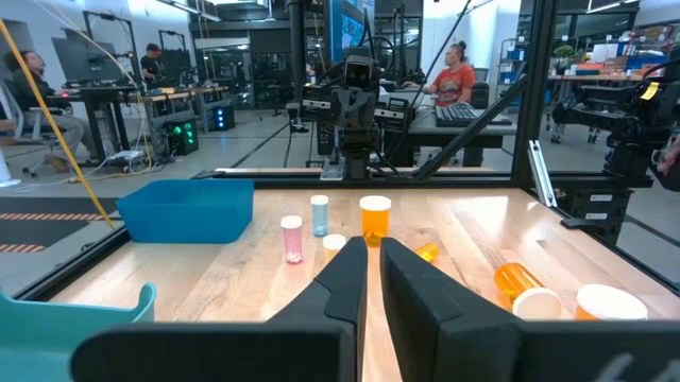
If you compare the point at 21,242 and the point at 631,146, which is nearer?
the point at 631,146

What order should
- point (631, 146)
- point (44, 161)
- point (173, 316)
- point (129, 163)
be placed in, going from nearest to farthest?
1. point (173, 316)
2. point (631, 146)
3. point (129, 163)
4. point (44, 161)

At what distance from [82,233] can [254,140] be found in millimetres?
3016

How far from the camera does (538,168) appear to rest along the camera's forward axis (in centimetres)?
69.0

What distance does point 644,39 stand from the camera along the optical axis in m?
3.954

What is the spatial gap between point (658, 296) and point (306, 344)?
1.675 ft

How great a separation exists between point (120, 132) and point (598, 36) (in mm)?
6319

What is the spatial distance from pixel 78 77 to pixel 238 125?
2312 mm

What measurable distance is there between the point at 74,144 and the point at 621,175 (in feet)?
15.591

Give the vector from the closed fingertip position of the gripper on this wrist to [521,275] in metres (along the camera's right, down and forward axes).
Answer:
(0.181, 0.068, 0.256)

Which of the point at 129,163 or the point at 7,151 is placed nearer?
the point at 129,163

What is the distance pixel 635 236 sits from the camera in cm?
233.0

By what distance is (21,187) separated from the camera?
346.6 centimetres

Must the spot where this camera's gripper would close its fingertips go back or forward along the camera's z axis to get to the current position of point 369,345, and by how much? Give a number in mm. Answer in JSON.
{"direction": "forward", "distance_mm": 212}

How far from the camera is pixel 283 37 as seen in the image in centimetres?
500.3

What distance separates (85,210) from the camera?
285.9 centimetres

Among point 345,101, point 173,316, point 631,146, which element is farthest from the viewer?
point 631,146

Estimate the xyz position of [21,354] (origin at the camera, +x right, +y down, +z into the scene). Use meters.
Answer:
(-0.290, 0.145, 0.308)

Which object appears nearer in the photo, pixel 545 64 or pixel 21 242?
pixel 545 64

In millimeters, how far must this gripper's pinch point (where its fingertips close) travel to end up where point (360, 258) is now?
22

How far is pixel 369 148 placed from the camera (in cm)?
75.0

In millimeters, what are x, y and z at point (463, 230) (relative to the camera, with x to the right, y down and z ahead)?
(195, 59, 554)

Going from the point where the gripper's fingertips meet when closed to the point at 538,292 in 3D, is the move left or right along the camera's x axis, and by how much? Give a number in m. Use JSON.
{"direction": "right", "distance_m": 0.175}

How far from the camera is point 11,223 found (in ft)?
8.662

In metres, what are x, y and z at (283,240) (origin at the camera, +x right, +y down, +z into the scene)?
(-0.092, 0.071, 0.531)

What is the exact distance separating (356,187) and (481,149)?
49.5cm

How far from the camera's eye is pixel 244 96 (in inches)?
206.80
